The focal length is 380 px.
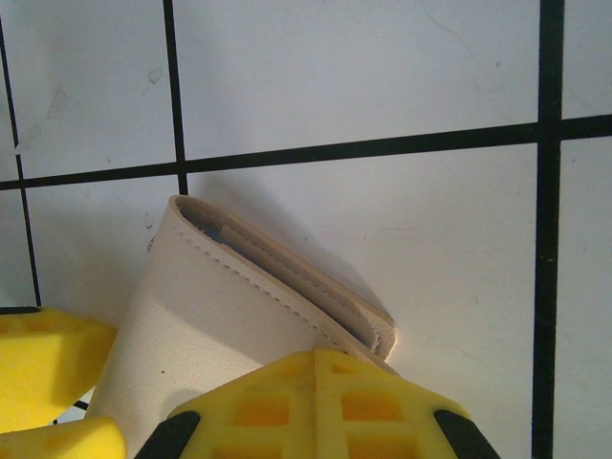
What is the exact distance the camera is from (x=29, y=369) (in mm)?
133

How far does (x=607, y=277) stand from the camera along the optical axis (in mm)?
72

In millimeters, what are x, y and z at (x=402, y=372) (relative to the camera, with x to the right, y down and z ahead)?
(24, 35, 94)

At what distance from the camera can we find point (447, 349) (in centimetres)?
8.8

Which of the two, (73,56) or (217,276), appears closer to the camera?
(217,276)

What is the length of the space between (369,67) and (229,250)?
0.183ft

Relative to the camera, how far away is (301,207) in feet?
0.333

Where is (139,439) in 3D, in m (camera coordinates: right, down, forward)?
(-0.048, 0.060, 0.108)

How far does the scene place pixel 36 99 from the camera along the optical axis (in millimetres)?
154

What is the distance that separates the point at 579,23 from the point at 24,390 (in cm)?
19.1

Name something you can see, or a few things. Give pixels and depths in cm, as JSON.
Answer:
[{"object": "holder", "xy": [210, 306], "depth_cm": 9.7}]

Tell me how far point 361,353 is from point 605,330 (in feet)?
0.160

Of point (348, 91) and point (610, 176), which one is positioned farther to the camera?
point (348, 91)

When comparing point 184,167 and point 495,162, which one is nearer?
point 495,162

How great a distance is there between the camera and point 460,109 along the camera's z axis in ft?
0.263

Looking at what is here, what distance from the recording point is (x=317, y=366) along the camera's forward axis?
8.0cm

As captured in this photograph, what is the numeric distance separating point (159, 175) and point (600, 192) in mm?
119

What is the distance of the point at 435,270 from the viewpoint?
8.7 cm
